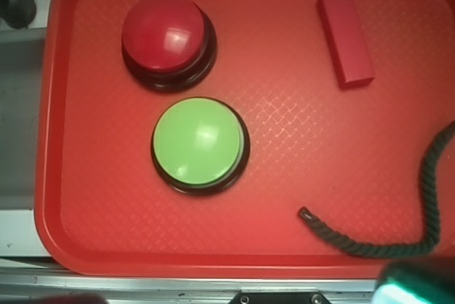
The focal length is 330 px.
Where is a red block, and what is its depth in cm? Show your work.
Pixel: (345, 38)
Opposite edges: (328, 43), (363, 33)
Span in the image = sqrt((363 - 328)^2 + (43 - 33)^2) = 36 px
True span: about 3.3 cm
Depth = focal length * true span / span in the image = 330 * 3.3 / 36 = 30.2 cm
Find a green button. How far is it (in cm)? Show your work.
Pixel: (199, 143)
Opposite edges: (153, 141), (243, 141)
Span in the image = 243 - 153 = 90 px
True span: about 7.4 cm
Depth = focal length * true span / span in the image = 330 * 7.4 / 90 = 27.1 cm
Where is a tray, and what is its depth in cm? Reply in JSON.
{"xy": [264, 241], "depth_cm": 29.9}
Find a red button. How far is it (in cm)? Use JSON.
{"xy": [166, 36], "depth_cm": 27.7}
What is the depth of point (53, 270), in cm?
30.0
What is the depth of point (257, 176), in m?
0.302
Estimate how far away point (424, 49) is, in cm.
31.1
